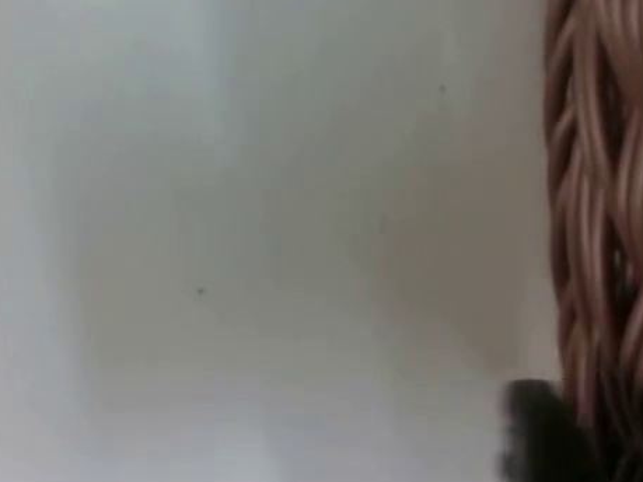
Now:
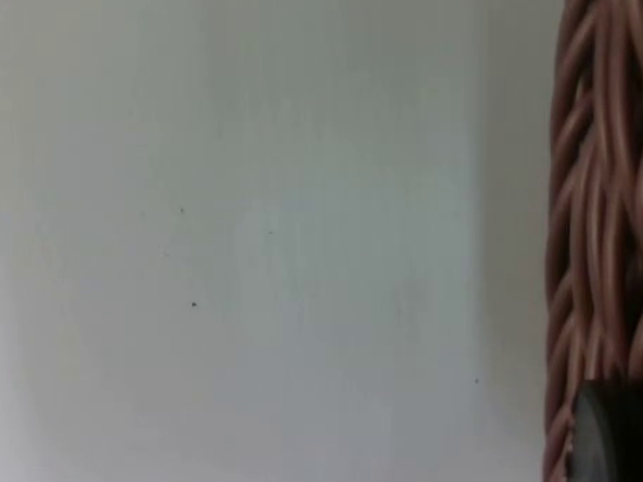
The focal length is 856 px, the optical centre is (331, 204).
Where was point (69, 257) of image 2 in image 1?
out of view
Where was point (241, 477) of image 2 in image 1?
out of view
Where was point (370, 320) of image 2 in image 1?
out of view
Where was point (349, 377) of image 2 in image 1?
out of view
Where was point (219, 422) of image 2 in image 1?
out of view
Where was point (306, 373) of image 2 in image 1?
out of view
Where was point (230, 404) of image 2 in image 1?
out of view
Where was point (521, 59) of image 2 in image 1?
out of view
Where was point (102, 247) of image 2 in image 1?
out of view
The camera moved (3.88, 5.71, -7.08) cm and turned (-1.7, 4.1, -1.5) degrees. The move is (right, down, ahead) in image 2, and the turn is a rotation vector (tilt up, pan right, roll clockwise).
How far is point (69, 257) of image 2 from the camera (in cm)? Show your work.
Same point in image 1: out of view, so can't triangulate
Depth ≈ 21.2 cm
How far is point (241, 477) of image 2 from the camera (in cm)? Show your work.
Same point in image 1: out of view, so can't triangulate
Depth ≈ 24.5 cm
